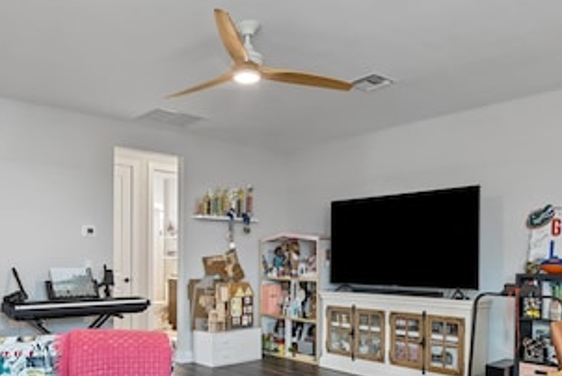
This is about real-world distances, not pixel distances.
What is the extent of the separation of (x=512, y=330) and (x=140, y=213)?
4.29 metres

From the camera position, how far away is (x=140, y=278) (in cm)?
610

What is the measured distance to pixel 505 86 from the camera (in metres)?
4.50

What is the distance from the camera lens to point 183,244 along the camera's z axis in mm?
5531

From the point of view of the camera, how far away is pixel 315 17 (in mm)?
3101

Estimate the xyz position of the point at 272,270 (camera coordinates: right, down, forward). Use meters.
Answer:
(-0.13, 1.02, 6.12)

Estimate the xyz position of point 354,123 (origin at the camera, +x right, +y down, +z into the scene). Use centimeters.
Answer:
(70, -60, 548)

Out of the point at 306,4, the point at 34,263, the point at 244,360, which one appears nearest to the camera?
the point at 306,4

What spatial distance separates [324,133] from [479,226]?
1869 millimetres

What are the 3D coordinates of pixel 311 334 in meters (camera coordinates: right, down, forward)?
(0.32, 1.67, 5.70)

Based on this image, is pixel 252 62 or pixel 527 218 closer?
pixel 252 62

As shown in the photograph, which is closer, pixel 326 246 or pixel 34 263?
pixel 34 263

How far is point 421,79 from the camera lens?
422 centimetres

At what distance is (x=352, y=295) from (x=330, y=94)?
2.03 metres

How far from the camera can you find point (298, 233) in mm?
6245

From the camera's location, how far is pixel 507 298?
15.4 feet

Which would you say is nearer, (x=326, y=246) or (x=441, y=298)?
(x=441, y=298)

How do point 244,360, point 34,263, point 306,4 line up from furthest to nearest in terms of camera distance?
point 244,360 > point 34,263 > point 306,4

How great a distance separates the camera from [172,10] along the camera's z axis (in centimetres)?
291

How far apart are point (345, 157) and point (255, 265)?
64.7 inches

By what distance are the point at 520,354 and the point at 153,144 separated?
387 centimetres

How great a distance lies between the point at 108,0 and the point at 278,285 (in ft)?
13.3

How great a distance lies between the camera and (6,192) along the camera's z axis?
424cm
